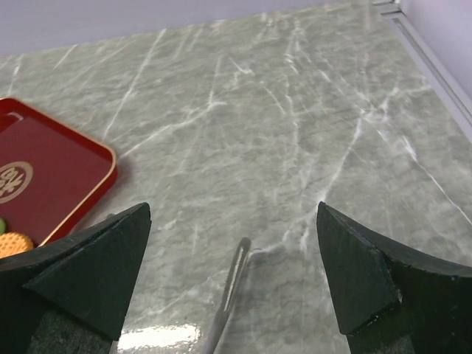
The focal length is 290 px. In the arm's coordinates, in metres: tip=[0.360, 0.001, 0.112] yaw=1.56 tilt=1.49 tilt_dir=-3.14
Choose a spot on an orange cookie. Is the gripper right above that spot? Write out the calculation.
Orange cookie: pixel (12, 243)
Spot straight below the gripper: (253, 272)
Error right in the picture ≈ -0.217 m
Error up in the picture ≈ 0.027 m
Picture right, in the arm's axes = (cos(yaw), sin(yaw)) = (cos(1.56), sin(1.56)) = (0.011, 1.000)
Picture up, in the arm's axes = (-sin(yaw), cos(yaw)) = (-1.000, 0.011)
Move = error right × picture right + error up × picture up = -0.217 × (0.011, 1.000) + 0.027 × (-1.000, 0.011) = (-0.029, -0.217) m
Target = tip + move = (0.360, 0.001) + (-0.029, -0.217) = (0.331, -0.216) m
Length of the move = √((-0.029)² + (-0.217)²) = 0.219 m
Lined up (within 0.02 m)? 0.219 ≥ 0.02, so no
